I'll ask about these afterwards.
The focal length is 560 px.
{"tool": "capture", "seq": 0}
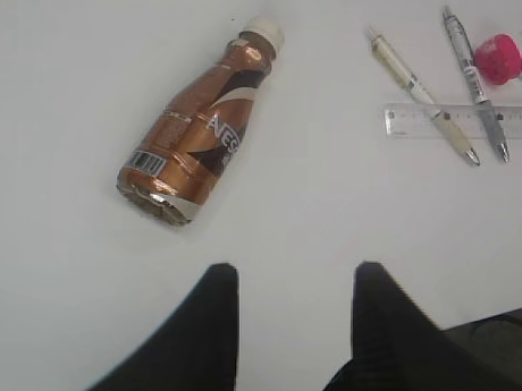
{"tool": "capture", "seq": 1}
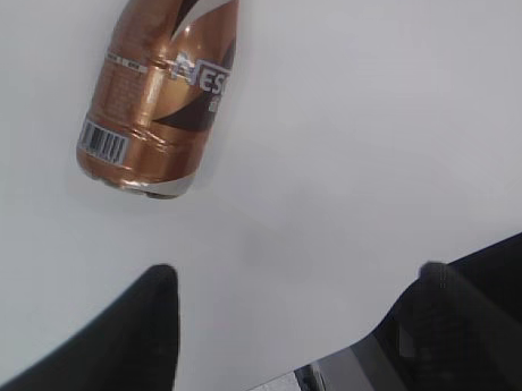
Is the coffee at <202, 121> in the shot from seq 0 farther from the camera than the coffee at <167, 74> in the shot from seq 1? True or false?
True

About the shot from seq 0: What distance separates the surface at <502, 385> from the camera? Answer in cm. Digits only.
7.5

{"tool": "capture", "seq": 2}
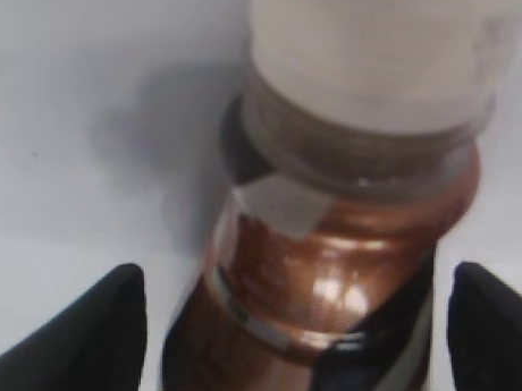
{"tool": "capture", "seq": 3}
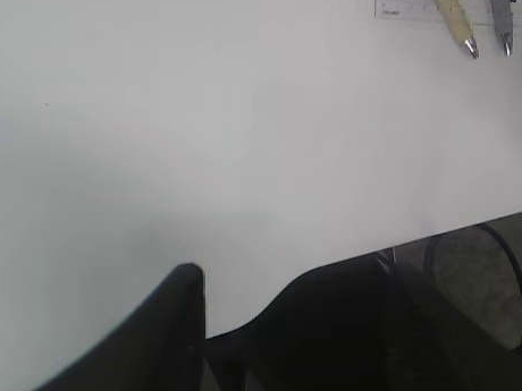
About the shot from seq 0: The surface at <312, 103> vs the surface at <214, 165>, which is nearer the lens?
surface at <214, 165>

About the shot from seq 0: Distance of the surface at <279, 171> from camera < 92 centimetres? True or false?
True

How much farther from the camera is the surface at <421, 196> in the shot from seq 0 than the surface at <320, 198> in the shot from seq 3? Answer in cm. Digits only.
10.5

